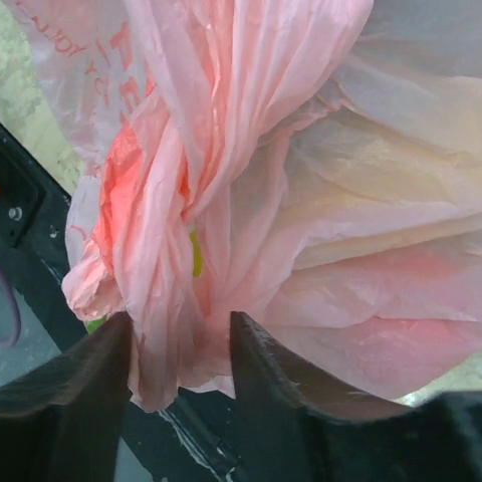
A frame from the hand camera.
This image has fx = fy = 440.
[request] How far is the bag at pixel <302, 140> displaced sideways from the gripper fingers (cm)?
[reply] right: 5.2
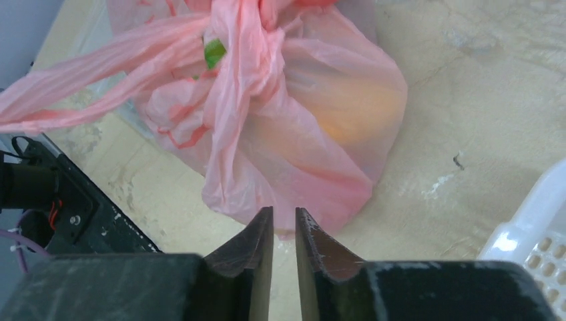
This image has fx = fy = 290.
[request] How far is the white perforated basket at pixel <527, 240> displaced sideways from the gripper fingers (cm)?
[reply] right: 12.0
